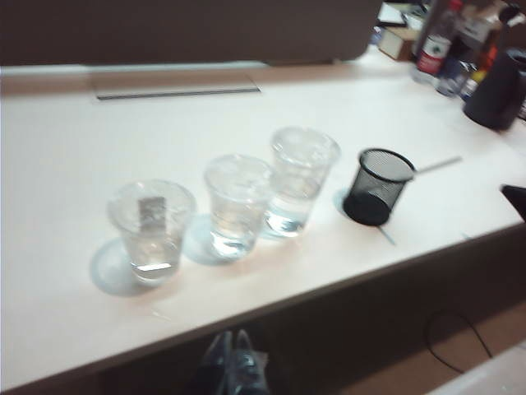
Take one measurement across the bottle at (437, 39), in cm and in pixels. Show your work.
Real span ≈ 6.8 cm
Edges: (428, 35), (449, 46)
Apparent span = sqrt((449 - 428)^2 + (46 - 35)^2) = 24 px
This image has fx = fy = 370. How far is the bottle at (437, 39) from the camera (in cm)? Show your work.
Depth = focal length * real span / apparent span = 370 * 6.8 / 24 = 104.8 cm
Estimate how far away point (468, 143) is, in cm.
90.3
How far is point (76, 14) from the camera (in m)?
0.773
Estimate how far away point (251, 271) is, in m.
0.511
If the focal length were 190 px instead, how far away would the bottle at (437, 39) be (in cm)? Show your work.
Depth = focal length * real span / apparent span = 190 * 6.8 / 24 = 53.8 cm
